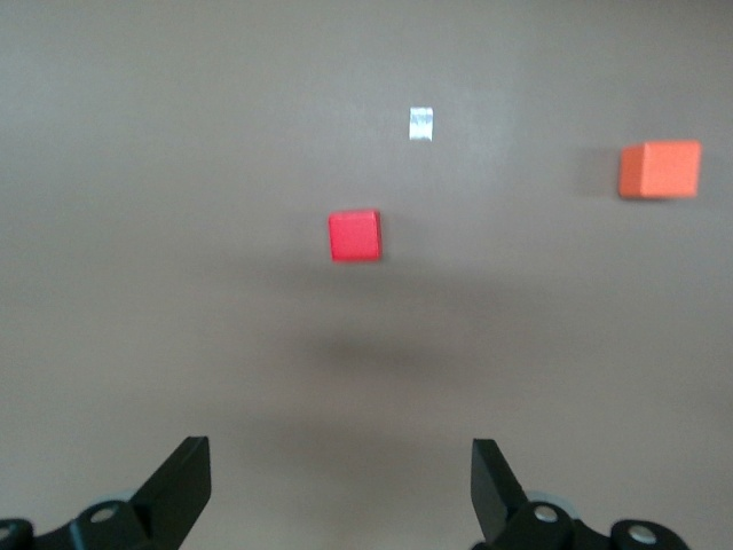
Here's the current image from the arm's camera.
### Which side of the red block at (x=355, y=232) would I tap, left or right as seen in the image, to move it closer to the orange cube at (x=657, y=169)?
Left

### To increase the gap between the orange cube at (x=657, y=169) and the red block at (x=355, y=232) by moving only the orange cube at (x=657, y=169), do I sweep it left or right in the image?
Right

